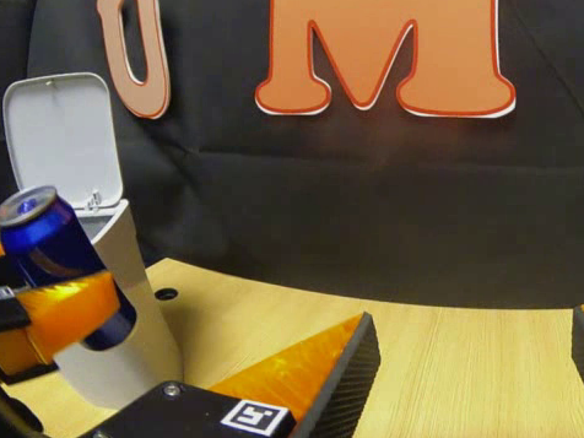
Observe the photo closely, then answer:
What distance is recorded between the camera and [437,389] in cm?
44.9

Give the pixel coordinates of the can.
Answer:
[63, 265]

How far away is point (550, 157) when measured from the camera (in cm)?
39.2

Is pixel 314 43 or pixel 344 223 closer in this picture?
pixel 314 43

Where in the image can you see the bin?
[133,345]

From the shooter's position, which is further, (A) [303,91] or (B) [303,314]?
(B) [303,314]

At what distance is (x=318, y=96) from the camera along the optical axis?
1.608 feet

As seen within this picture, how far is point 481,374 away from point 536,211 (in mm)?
269

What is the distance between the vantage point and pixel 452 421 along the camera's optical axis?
15.49 inches

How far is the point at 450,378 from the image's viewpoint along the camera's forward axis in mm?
461

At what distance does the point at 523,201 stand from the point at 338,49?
33.0 centimetres

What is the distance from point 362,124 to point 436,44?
151 mm

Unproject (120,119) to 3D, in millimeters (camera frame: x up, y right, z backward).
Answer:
(192, -363, -723)

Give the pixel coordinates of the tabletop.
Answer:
[470,431]

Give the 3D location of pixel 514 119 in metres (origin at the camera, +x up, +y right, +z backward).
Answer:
(0.130, 0.257, -0.388)

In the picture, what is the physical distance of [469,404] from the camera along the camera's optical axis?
1.346 feet

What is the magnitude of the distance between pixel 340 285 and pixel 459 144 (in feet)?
1.17

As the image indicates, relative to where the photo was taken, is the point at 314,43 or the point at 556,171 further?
the point at 314,43

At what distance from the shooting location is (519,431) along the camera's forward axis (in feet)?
1.13

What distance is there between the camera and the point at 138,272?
0.49 metres
